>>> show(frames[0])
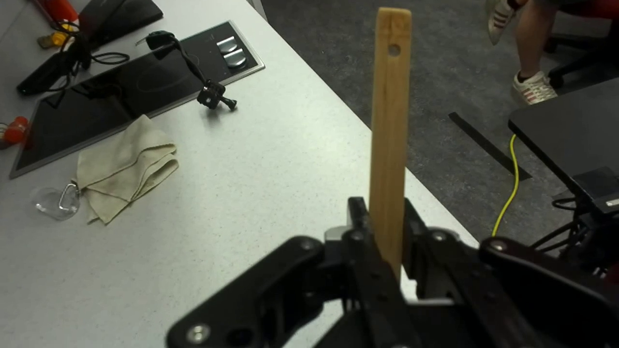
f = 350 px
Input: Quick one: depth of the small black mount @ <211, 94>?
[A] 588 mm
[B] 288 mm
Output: A
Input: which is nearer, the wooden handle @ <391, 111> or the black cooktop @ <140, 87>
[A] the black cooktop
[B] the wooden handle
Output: B
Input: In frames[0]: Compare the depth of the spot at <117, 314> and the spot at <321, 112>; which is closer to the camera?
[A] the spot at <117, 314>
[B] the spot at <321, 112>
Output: A
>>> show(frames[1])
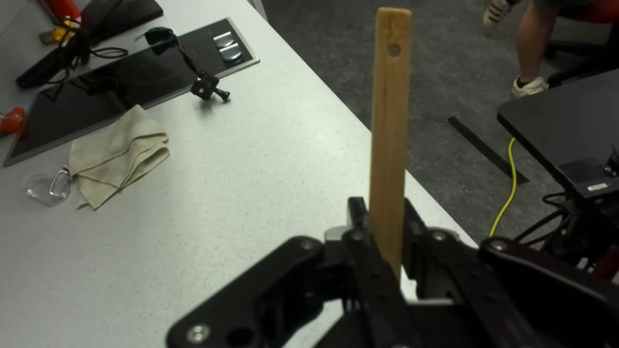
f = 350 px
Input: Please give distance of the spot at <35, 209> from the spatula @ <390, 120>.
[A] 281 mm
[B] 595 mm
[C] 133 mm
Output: B
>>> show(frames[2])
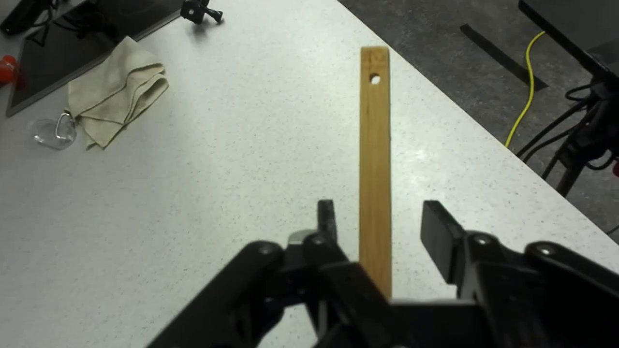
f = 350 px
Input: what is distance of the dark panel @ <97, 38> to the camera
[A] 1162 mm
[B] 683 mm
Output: B
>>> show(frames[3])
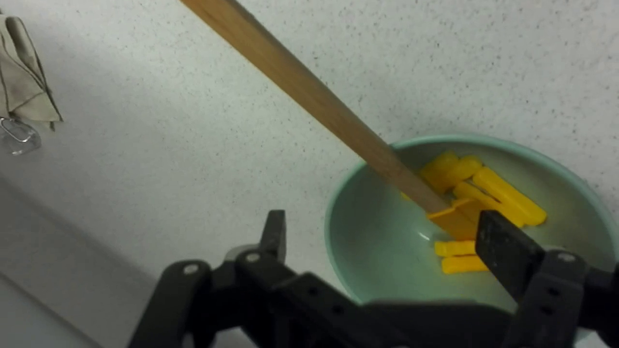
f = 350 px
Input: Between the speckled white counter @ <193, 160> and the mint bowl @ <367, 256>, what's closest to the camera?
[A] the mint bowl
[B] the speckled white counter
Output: A
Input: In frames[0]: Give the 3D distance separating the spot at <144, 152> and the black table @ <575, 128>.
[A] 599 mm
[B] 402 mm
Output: A
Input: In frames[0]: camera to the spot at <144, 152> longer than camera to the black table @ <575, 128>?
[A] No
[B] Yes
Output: B
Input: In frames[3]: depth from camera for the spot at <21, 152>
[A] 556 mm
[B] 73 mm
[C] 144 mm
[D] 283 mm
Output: A
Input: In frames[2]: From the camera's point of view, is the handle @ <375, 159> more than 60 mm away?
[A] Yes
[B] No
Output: A
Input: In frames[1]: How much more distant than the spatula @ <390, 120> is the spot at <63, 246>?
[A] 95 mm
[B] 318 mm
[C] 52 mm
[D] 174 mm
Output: B
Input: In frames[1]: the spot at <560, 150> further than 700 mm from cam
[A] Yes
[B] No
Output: B
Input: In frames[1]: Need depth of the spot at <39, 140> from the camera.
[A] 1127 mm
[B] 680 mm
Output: B
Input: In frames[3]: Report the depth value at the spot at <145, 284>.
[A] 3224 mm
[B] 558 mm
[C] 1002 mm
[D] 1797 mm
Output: B
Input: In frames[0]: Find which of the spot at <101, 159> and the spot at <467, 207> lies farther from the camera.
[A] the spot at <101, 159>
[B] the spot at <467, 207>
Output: B
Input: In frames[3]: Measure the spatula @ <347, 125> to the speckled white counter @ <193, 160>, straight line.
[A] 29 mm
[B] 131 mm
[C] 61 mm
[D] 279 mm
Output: D
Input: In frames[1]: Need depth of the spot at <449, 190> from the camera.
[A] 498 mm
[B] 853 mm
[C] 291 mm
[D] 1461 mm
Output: D
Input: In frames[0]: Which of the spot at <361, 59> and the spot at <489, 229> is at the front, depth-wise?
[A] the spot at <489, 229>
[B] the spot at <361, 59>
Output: A
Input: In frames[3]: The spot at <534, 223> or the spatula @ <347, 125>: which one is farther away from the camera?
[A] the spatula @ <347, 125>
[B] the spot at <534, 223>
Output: B
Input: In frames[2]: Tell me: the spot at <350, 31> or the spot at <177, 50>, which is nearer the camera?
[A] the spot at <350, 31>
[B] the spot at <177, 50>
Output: A
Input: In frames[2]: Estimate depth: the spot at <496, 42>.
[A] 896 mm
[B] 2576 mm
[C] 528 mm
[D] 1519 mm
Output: D
